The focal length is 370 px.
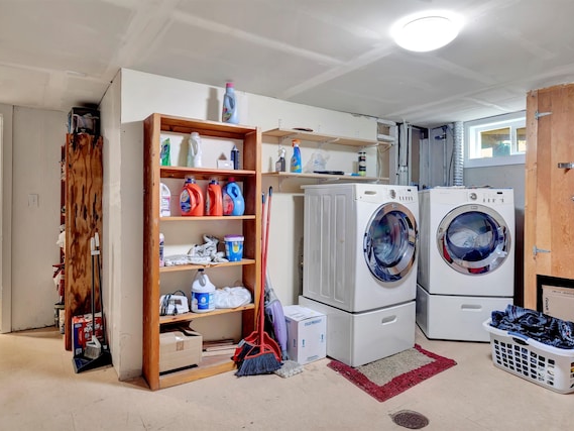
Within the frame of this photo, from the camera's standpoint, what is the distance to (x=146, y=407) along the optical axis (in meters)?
2.27

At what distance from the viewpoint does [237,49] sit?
2.30 metres

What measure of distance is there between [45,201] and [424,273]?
3784 mm

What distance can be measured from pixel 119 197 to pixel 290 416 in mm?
1832

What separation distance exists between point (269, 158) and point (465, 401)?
92.3 inches

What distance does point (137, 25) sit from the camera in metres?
1.99

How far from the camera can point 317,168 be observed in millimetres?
3458

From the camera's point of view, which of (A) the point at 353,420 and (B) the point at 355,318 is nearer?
(A) the point at 353,420

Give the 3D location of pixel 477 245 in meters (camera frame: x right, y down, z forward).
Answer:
(1.74, 0.28, 3.36)

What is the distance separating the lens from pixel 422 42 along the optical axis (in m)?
2.04

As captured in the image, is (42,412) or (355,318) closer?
(42,412)

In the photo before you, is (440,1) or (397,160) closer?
(440,1)

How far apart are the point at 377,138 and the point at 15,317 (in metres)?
4.09

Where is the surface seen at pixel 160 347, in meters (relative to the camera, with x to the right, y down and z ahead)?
(-0.85, 0.89, 2.52)

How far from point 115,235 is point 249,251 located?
989 millimetres

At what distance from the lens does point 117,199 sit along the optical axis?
2.68 m

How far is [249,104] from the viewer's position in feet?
10.5

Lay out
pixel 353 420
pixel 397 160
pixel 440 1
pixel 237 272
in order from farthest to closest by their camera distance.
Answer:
pixel 397 160 → pixel 237 272 → pixel 353 420 → pixel 440 1

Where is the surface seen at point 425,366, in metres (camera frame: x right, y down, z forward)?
(1.04, 1.14, 2.77)

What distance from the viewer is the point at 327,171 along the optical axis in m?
3.52

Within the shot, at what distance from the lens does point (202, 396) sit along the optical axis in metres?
2.38

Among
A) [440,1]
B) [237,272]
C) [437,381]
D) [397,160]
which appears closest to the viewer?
[440,1]

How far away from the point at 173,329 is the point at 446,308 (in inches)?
92.0
